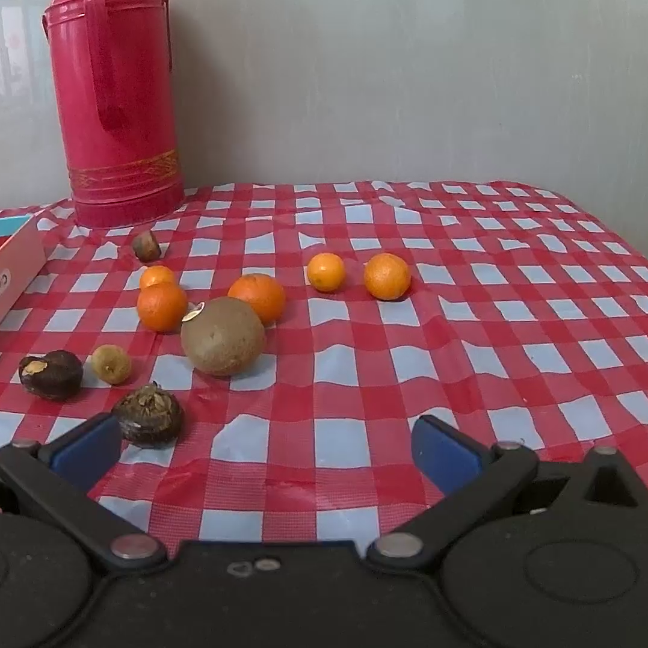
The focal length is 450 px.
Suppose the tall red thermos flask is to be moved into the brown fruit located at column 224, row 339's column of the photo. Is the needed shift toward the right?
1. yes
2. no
1
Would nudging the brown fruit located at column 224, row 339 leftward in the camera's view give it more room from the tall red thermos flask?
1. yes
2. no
2
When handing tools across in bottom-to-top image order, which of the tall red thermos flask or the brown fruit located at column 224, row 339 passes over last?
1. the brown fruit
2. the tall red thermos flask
2
